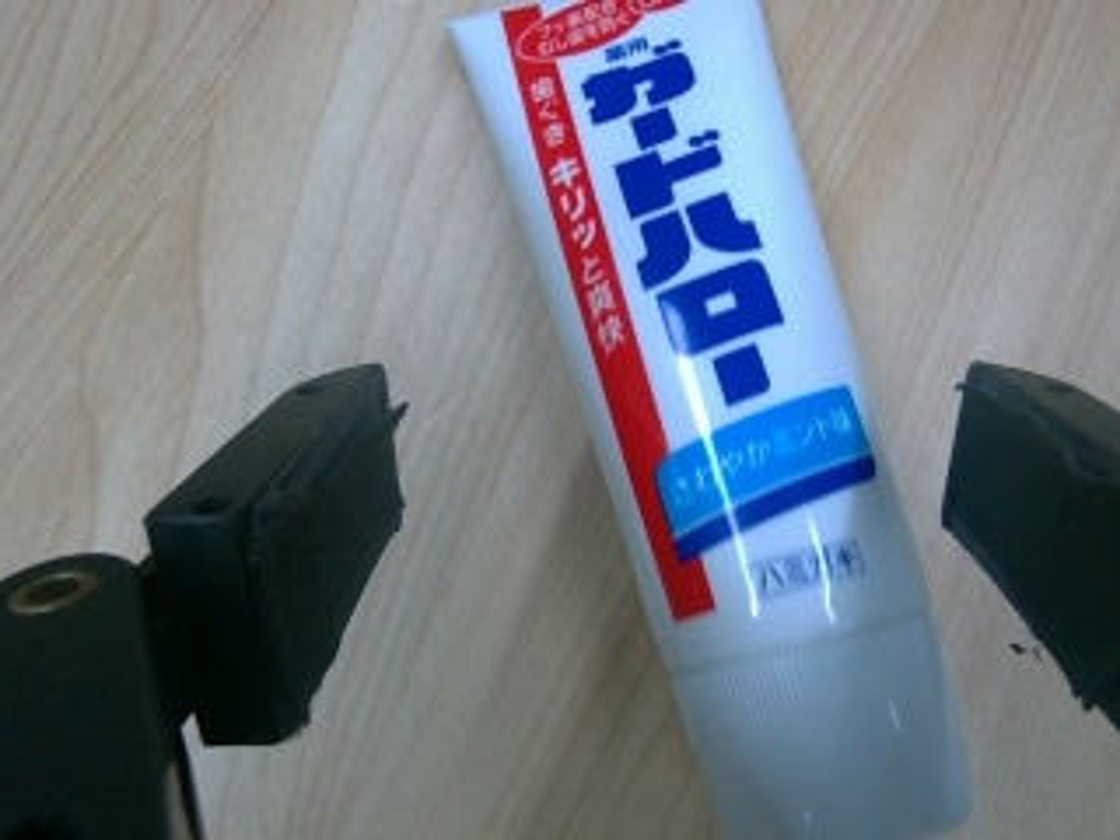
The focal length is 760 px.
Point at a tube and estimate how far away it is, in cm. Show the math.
Location: (701, 369)
Opposite edges: (605, 458), (863, 370)
Apparent size = sqrt((863 - 605)^2 + (458 - 370)^2) = 273 px
Actual size: about 4.1 cm
Distance from the camera = focal length * actual size / apparent size = 760 * 4.1 / 273 = 11.4 cm
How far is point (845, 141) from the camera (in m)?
0.149
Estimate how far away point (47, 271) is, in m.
0.152
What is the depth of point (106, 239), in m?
0.152
